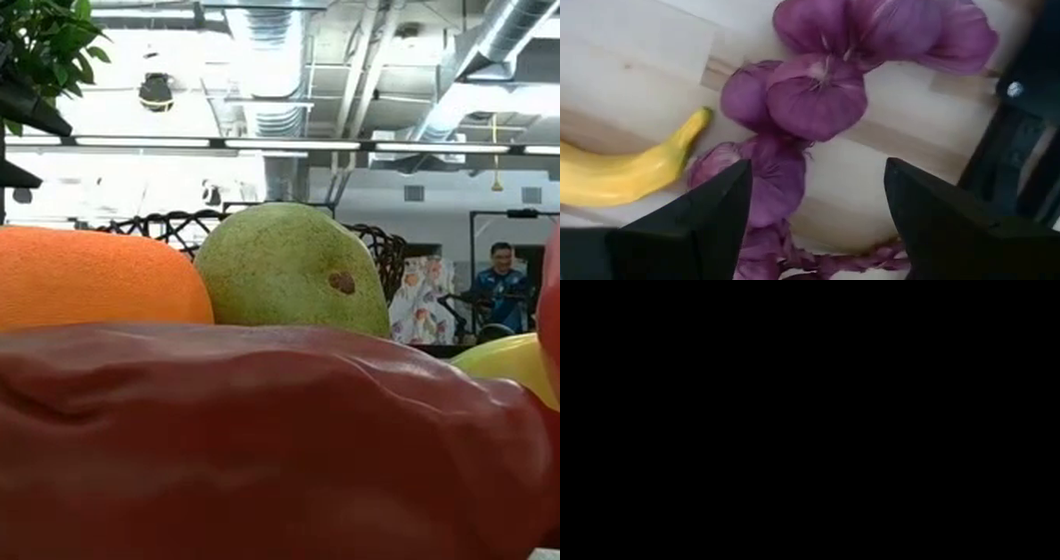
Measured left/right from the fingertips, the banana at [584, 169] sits 15 centimeters to the left.
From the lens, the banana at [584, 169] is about 19 centimeters away.
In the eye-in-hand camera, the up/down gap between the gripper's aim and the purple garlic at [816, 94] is 2 centimeters up.
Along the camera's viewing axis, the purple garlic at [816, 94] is 14 centimeters out.
